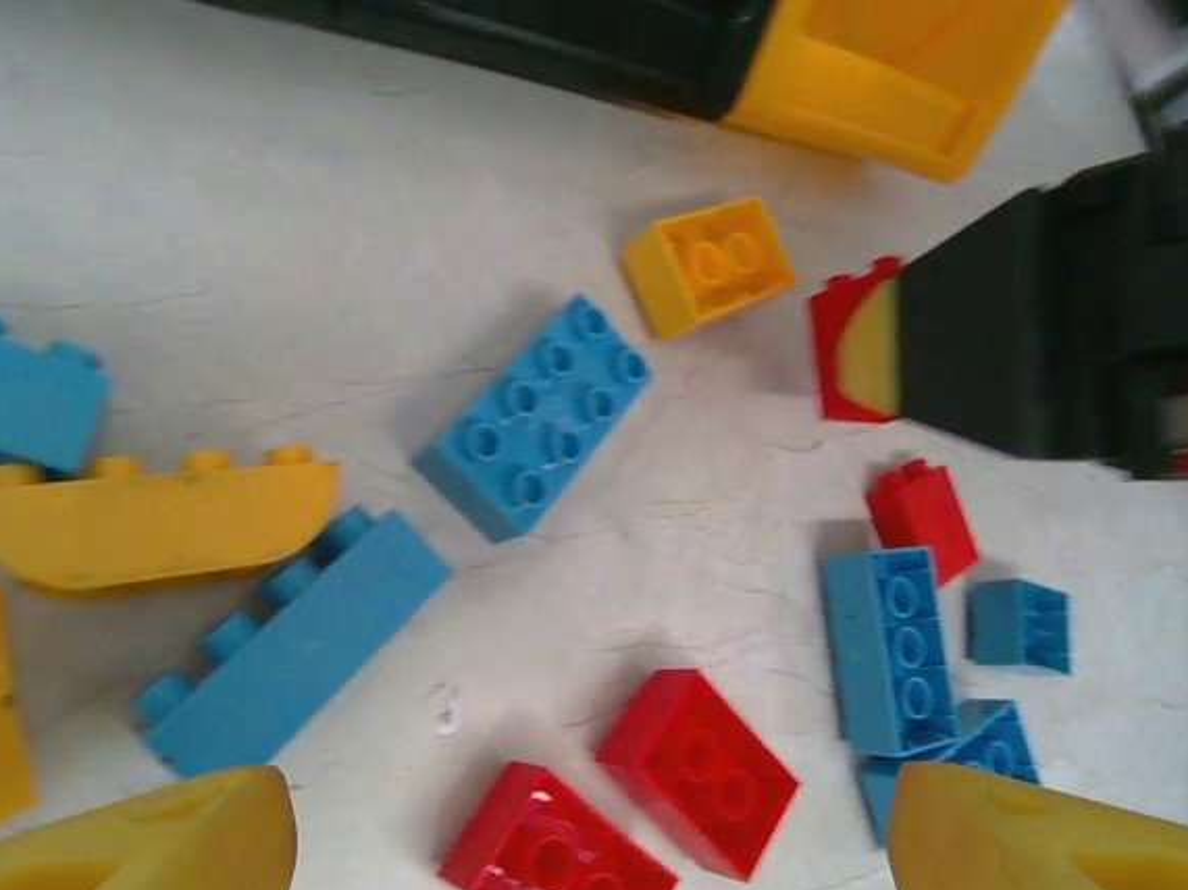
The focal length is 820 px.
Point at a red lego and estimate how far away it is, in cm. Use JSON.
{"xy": [685, 757], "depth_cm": 21.5}
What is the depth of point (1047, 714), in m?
0.331
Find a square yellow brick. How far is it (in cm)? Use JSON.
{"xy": [704, 265], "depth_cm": 25.1}
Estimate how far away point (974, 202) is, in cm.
37.2
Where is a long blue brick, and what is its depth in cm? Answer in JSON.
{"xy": [519, 446], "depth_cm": 20.2}
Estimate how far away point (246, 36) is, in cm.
20.5
